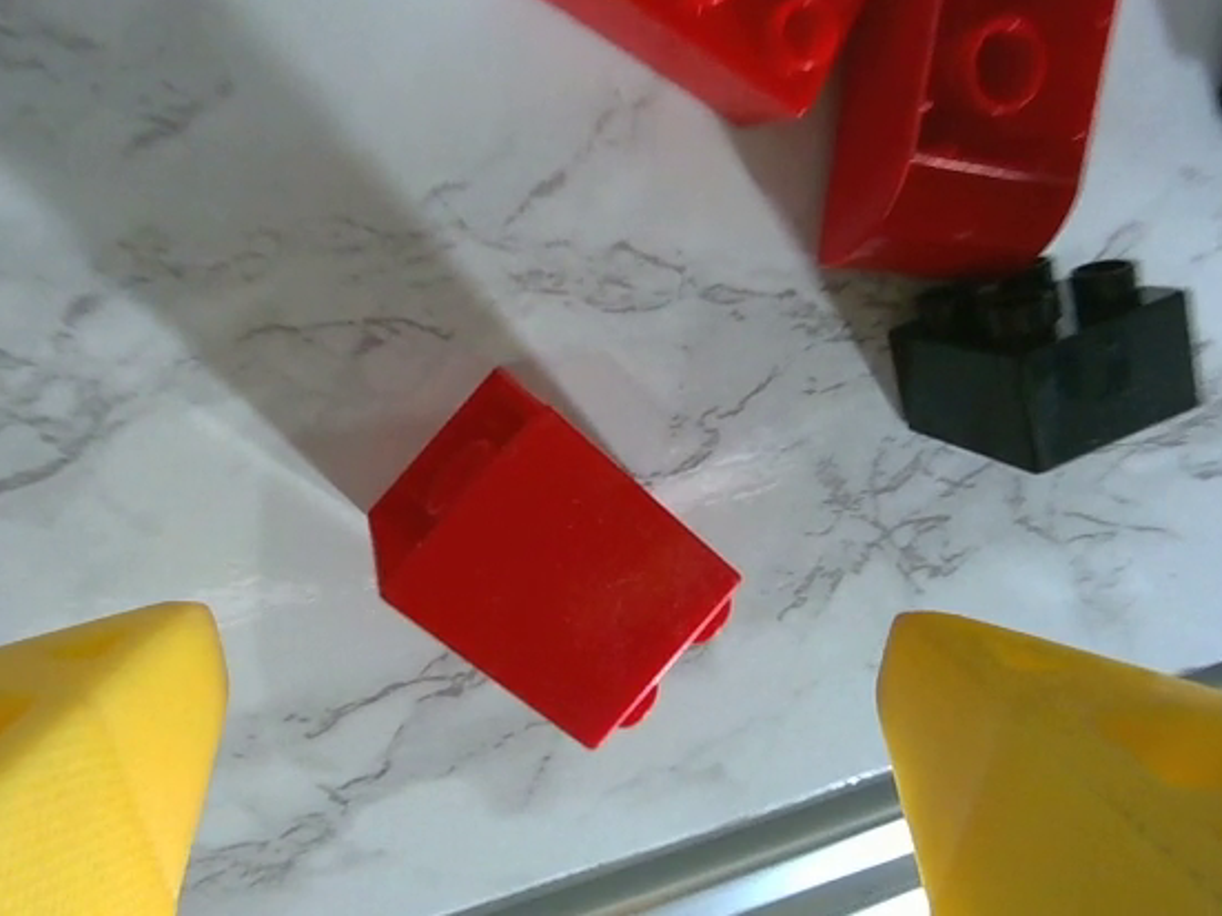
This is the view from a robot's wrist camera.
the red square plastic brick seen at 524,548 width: 3.1 cm
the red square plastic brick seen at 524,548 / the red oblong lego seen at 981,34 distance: 9.8 cm
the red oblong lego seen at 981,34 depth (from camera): 12.4 cm
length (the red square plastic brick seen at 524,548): 4.6 cm
